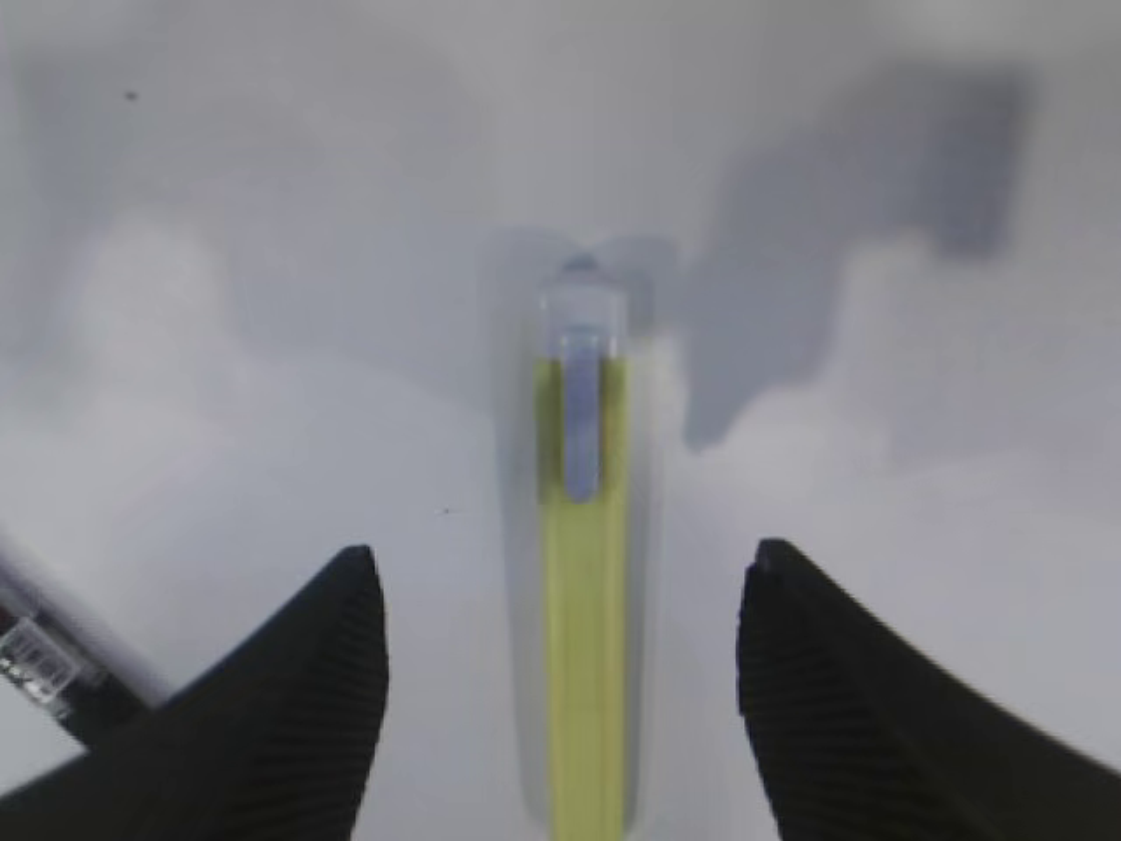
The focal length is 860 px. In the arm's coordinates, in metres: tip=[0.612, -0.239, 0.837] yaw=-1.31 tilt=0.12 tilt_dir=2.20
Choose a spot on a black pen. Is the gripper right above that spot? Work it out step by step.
Black pen: pixel (46, 657)
Spot straight below the gripper: (567, 476)
Error right in the picture ≈ -0.101 m
Error up in the picture ≈ -0.046 m
Picture right, in the arm's axes = (cos(yaw), sin(yaw)) = (cos(-1.31), sin(-1.31)) = (0.258, -0.966)
Picture up, in the arm's axes = (-sin(yaw), cos(yaw)) = (0.966, 0.258)
Move = error right × picture right + error up × picture up = -0.101 × (0.258, -0.966) + (-0.046) × (0.966, 0.258) = (-0.070, 0.086) m
Target = tip + move = (0.612, -0.239) + (-0.070, 0.086) = (0.542, -0.153) m
Length of the move = √((-0.070)² + 0.086²) = 0.111 m
Lined up (within 0.02 m)? 0.111 ≥ 0.02, so no
